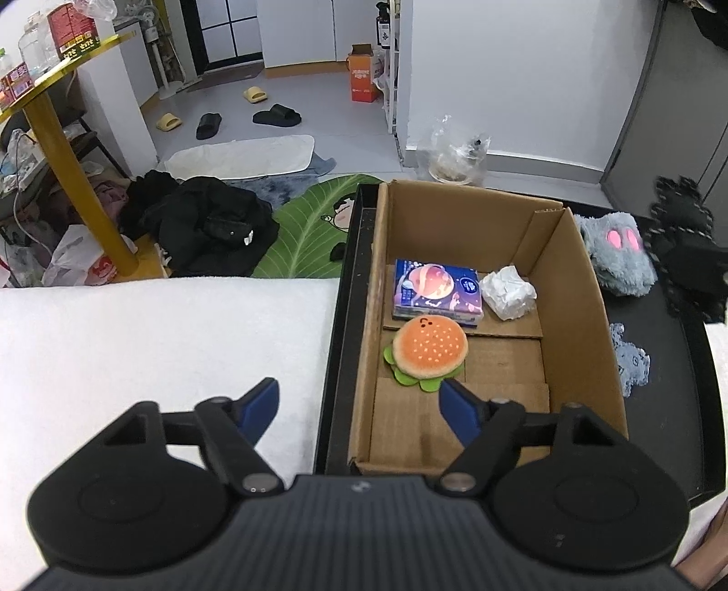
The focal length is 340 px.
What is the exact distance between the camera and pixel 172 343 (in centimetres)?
28.2

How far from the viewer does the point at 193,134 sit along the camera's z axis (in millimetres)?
1458

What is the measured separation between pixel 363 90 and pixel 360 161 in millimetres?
609

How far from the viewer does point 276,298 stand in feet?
1.003

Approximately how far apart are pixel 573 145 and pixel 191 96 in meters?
2.350

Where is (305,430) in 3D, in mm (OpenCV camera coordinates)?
(-40, 96, 240)

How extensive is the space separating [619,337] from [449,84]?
0.992m

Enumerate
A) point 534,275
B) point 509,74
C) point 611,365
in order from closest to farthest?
point 611,365 < point 534,275 < point 509,74

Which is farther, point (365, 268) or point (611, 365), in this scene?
point (365, 268)

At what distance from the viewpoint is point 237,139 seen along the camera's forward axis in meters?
1.369

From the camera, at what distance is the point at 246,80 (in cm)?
188.9

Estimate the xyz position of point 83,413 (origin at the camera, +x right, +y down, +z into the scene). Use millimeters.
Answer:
(-274, 110, 238)

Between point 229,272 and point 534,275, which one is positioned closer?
point 534,275

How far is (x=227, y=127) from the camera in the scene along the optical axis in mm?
1463

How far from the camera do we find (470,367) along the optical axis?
0.829ft

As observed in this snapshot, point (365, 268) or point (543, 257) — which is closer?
point (543, 257)

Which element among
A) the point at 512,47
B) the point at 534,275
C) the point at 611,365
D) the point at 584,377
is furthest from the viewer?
the point at 512,47

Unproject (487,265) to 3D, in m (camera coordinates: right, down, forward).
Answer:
(0.117, -0.034, 0.289)

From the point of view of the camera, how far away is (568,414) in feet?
0.261

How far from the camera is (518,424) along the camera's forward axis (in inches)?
3.17

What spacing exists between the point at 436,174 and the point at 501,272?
2.877ft

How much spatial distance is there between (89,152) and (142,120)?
14.42 inches

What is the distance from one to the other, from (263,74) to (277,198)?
1.559m
